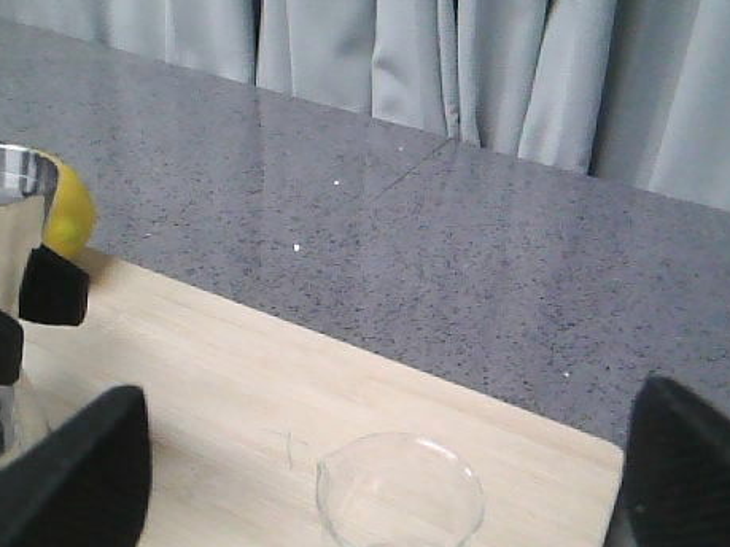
The distance between the lens and the point at column 452, row 398 is 357 mm.
Looking through the camera, the point at column 218, row 2 is about 716 mm away.
From where the picture was taken, the point at column 667, row 2 is about 543 mm away.
Seen from the camera, the point at column 331, row 279 lies at a depth of 465 mm.
